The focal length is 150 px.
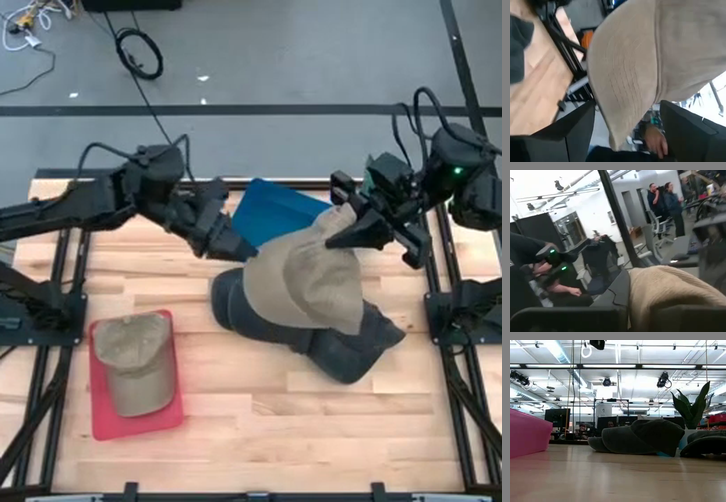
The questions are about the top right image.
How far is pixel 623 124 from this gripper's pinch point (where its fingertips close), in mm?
63

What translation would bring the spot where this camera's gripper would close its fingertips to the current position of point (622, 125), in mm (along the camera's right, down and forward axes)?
(-3, 31, 56)

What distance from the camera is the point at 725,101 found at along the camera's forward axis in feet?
10.71

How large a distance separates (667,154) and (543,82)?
56.9 cm

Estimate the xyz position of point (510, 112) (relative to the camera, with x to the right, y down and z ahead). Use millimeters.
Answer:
(-304, 90, 400)

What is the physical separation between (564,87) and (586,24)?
8.199 ft

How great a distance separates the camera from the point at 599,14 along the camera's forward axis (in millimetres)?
3512

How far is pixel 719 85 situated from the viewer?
3523 millimetres

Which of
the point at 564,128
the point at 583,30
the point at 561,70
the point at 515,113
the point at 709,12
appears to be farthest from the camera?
the point at 583,30

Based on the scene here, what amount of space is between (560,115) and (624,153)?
0.37 meters

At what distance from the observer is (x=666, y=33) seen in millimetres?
168

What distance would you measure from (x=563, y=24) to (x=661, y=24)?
0.61 m

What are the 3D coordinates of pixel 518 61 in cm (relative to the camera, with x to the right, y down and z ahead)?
(-27.2, -5.4, 39.1)

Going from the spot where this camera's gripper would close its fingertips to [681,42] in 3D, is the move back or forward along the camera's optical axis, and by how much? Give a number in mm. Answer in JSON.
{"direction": "forward", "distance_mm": 63}

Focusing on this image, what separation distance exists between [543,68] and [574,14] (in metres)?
2.25

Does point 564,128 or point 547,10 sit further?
point 547,10

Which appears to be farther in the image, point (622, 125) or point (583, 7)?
point (583, 7)

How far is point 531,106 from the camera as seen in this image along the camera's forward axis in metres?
0.47

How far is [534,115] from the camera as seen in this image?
1.589 feet

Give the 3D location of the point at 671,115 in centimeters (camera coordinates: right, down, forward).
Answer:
(3.2, 2.0, 8.8)

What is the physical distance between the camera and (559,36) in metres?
0.59

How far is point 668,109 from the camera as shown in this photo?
0.09 meters

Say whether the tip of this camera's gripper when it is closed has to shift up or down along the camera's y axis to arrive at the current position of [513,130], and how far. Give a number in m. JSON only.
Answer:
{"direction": "down", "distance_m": 0.123}

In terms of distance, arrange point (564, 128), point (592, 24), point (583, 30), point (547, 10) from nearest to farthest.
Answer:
point (564, 128)
point (547, 10)
point (583, 30)
point (592, 24)

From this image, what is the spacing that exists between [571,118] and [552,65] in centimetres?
57.1

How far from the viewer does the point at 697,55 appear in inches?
6.94

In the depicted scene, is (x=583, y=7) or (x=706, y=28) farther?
(x=583, y=7)
